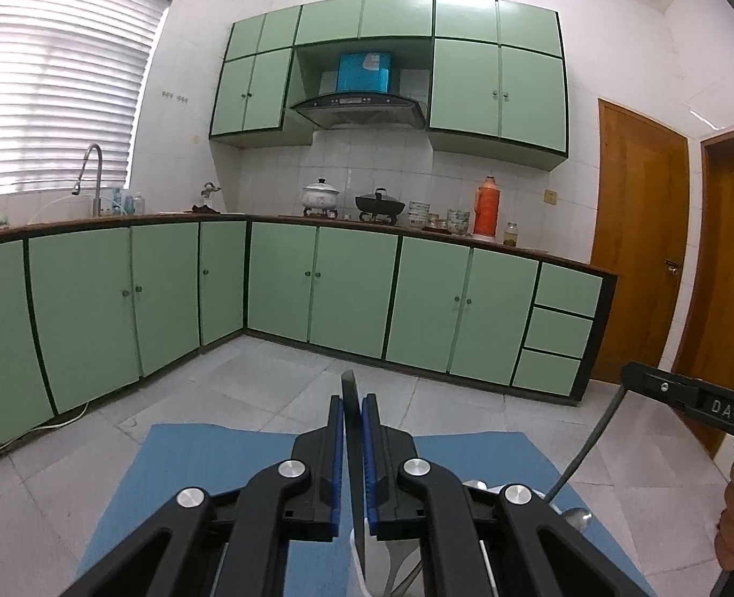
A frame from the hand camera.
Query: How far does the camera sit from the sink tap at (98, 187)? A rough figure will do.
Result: 1.2 metres
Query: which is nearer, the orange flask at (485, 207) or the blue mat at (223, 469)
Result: The blue mat
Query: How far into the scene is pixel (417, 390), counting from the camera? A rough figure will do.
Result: 1.6 metres
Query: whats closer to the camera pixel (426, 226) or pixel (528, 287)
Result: Pixel (528, 287)
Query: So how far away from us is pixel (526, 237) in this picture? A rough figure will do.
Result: 2.0 metres
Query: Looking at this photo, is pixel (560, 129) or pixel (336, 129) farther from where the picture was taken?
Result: Pixel (336, 129)
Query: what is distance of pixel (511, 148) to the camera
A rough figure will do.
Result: 1.6 metres
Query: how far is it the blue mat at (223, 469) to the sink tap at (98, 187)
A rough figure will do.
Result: 1.6 metres
